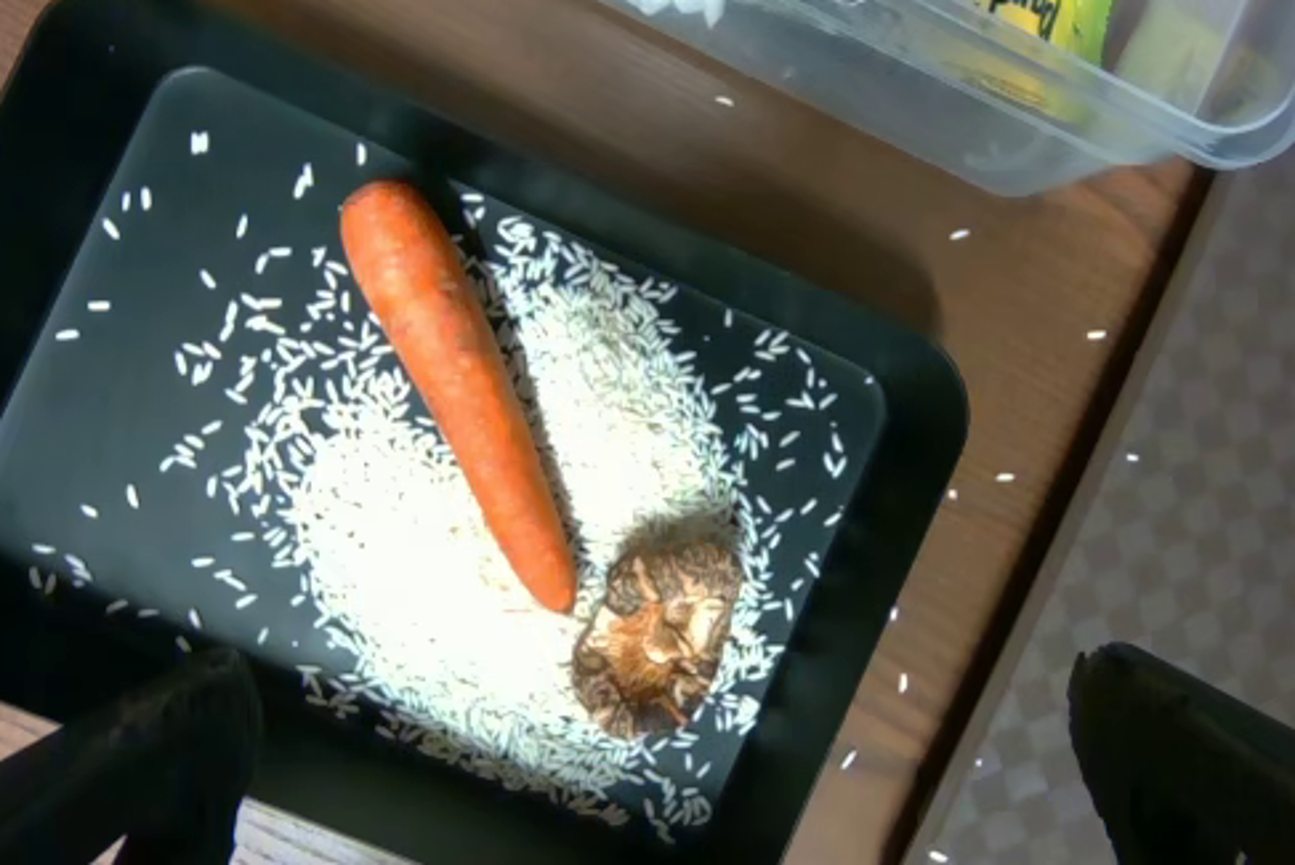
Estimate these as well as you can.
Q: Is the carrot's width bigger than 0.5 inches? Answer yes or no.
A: yes
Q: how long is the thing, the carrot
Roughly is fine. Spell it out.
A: five inches
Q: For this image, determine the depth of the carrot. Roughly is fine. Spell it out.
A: nine inches
